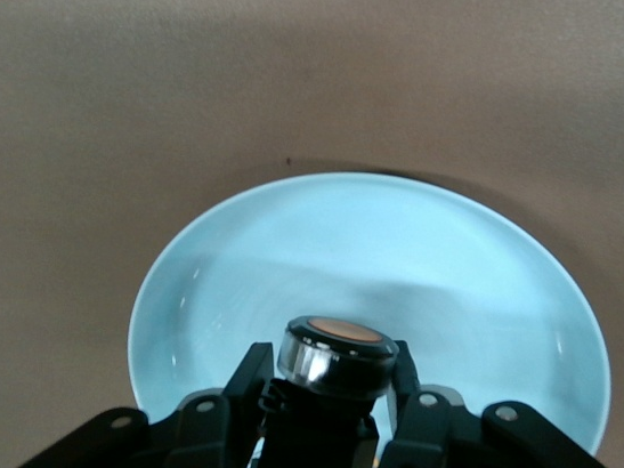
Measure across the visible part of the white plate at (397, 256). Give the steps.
True size ~ 16.4 cm
Opposite edges: (141, 288), (595, 321)
Apparent size = sqrt((595 - 141)**2 + (321 - 288)**2) = 455 px
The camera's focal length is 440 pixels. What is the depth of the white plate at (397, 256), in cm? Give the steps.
Distance from the camera = focal length * true size / apparent size = 440 * 16.4 / 455 = 15.9 cm
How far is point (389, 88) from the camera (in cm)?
14.7
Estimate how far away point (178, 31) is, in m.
0.149
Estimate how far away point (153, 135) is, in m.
0.163
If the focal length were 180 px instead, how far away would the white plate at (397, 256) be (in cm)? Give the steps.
Distance from the camera = focal length * true size / apparent size = 180 * 16.4 / 455 = 6.5 cm
